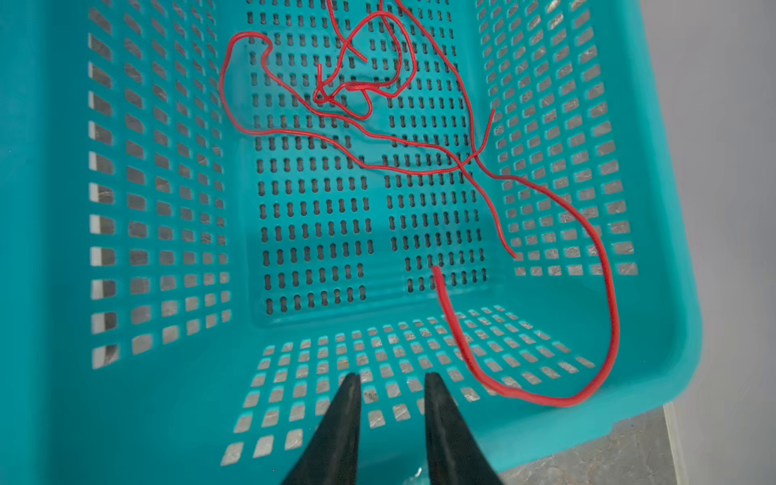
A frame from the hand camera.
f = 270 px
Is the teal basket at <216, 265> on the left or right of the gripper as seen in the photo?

Left

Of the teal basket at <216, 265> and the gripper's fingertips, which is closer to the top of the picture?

The teal basket at <216, 265>

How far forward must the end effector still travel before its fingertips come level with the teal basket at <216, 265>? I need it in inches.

Around 2.8in

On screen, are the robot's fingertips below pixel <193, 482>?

No

